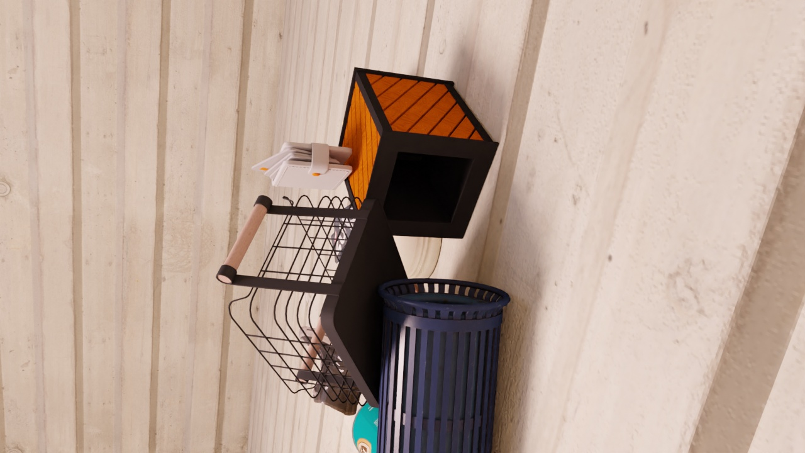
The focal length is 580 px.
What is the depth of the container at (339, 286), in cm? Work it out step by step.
Endpoints: (331, 198), (331, 402)
True size ≈ 23.5 cm
Size in pixels = 402 − 198 = 204 px
Depth = focal length × true size ÷ size in pixels = 580 × 23.5 ÷ 204 = 66.8 cm
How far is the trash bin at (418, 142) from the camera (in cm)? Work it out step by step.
Endpoints: (418, 76), (418, 237)
True size ≈ 20.7 cm
Size in pixels = 237 − 76 = 161 px
Depth = focal length × true size ÷ size in pixels = 580 × 20.7 ÷ 161 = 74.6 cm
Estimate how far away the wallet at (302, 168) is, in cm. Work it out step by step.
Endpoints: (253, 166), (352, 172)
True size ≈ 12.8 cm
Size in pixels = √((352 − 253)² + (172 − 166)²) = 99 px
Depth = focal length × true size ÷ size in pixels = 580 × 12.8 ÷ 99 = 75.0 cm
